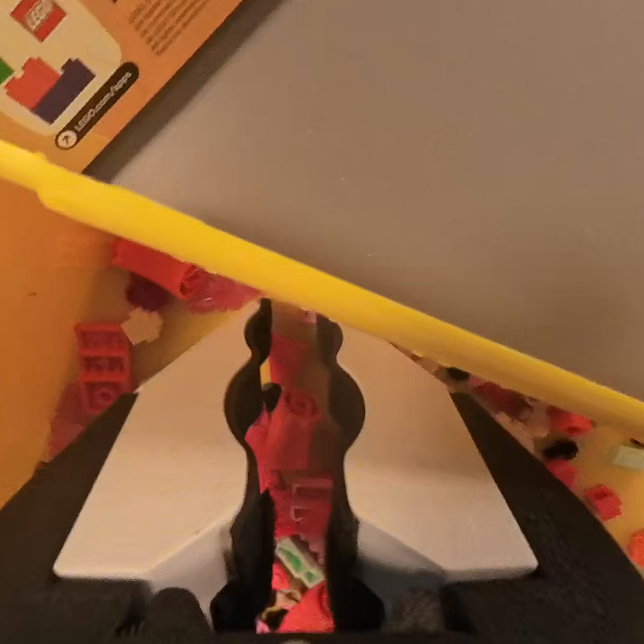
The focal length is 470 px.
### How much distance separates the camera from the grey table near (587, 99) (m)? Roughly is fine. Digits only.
0.15

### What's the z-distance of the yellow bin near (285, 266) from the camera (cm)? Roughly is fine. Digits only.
6

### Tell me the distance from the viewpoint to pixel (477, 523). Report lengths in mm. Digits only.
70

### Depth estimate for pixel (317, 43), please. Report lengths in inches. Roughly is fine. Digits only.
6

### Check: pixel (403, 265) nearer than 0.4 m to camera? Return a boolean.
true

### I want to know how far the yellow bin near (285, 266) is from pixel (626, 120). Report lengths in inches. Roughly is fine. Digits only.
6

